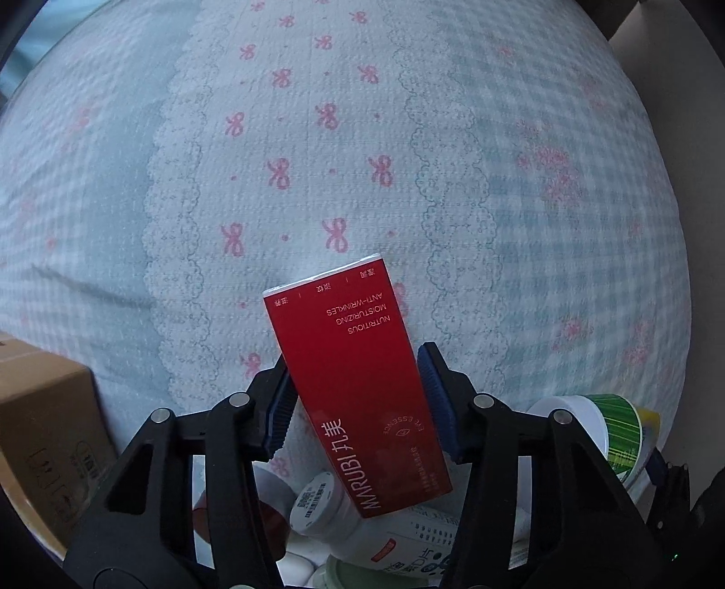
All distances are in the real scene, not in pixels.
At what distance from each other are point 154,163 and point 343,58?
0.12 metres

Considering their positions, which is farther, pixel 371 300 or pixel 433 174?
pixel 433 174

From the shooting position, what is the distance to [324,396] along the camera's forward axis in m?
0.08

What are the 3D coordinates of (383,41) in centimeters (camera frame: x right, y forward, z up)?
(1.2, 12.4, 14.4)

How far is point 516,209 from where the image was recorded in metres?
0.13

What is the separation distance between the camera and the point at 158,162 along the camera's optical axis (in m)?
0.11

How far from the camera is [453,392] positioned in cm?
8.1

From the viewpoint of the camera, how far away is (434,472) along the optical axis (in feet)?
0.27

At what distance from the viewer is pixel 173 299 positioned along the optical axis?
0.371ft

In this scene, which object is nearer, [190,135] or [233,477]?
[233,477]

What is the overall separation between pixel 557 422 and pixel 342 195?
120mm

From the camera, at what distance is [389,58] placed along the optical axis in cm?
12.4

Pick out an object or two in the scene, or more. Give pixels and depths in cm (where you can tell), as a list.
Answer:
- cardboard box [41,435]
- white pill bottle [363,530]
- checked bedspread [317,159]: 12.0 cm
- red MARUBI box [358,390]: 8.3 cm

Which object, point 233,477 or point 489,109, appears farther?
point 489,109

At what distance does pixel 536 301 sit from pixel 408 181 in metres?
0.09

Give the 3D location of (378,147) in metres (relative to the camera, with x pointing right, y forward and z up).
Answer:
(0.007, 0.122, 0.062)

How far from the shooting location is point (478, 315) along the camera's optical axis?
0.407 ft

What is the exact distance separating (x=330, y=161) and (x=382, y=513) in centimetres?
15.3
